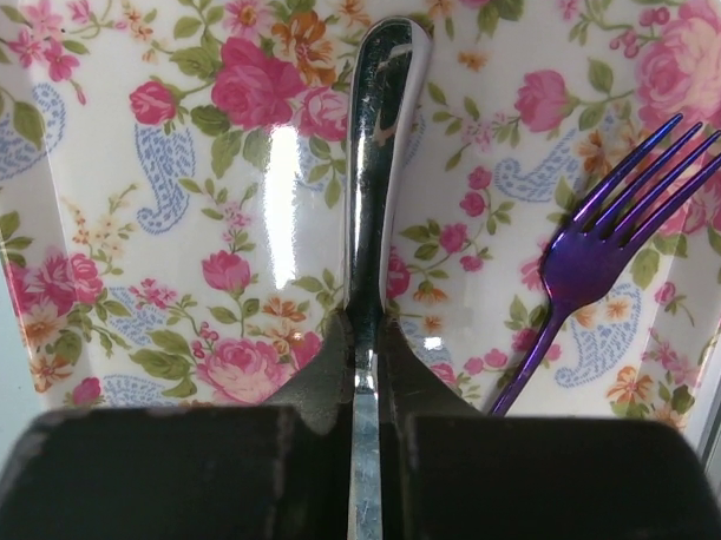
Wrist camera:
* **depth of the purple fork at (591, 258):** 13 centimeters
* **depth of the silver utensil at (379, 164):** 13 centimeters
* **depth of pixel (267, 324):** 16 centimeters
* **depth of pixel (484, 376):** 16 centimeters
